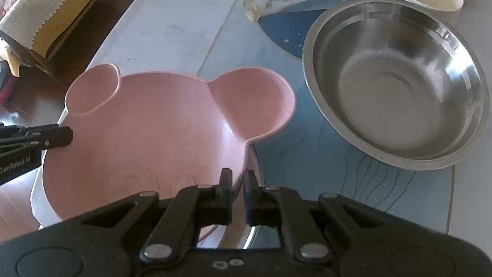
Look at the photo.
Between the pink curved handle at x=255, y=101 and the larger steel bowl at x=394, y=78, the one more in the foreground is the pink curved handle.
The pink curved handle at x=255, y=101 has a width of 5 centimeters.
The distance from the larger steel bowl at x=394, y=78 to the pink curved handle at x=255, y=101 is 17 centimeters.
